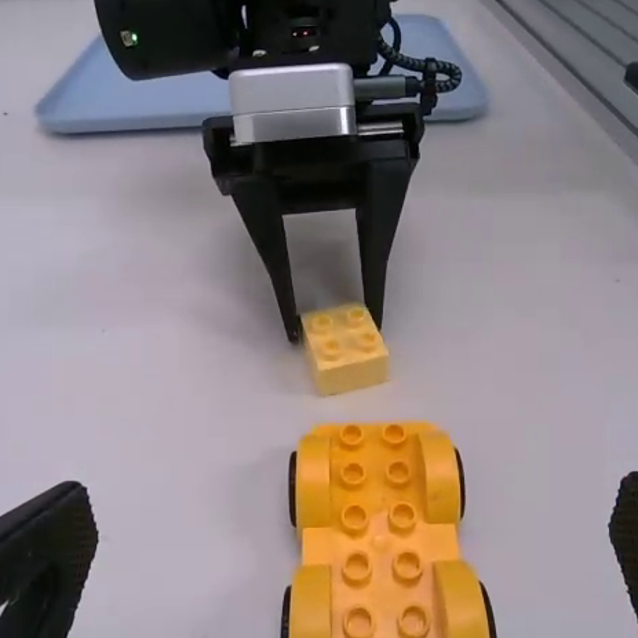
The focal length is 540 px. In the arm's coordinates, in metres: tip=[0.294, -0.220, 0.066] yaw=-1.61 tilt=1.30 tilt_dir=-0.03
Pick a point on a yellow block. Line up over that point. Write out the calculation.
Yellow block: pixel (401, 583)
Going straight down, the gripper lands: below the image
Error right in the image ≈ 0.010 m
Error up in the image ≈ 0.019 m
Image right, in the arm's axes = (cos(yaw), sin(yaw)) = (cos(-1.61), sin(-1.61)) = (-0.039, -0.999)
Image up, in the arm's axes = (-sin(yaw), cos(yaw)) = (0.999, -0.039)
Move = error right × image right + error up × image up = 0.010 × (-0.039, -0.999) + 0.019 × (0.999, -0.039) = (0.019, -0.011) m
New position = tip + move = (0.294, -0.220) + (0.019, -0.011) = (0.313, -0.231) m
Length of the move = √(0.019² + (-0.011)²) = 0.022 m
Lined up before moving (within 0.02 m)? 0.022 ≥ 0.02, so no
